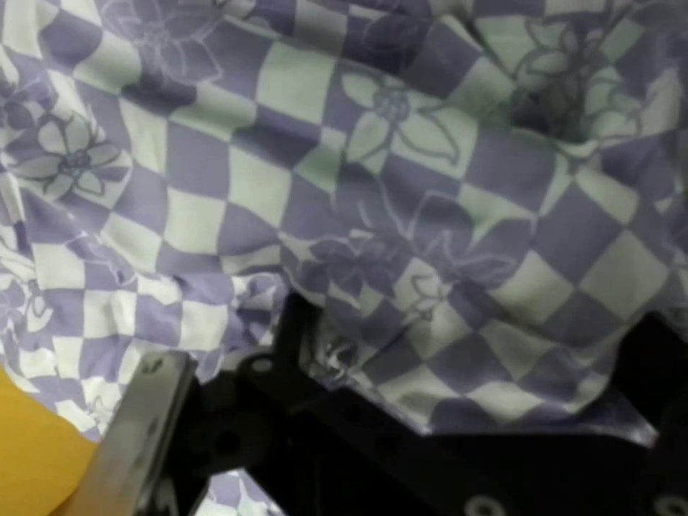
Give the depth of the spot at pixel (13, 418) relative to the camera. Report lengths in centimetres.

49.0

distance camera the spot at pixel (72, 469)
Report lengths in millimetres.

512

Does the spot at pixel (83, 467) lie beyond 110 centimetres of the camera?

no

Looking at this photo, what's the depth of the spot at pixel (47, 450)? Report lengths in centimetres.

50.5

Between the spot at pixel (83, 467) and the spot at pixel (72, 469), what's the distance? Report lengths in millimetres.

13

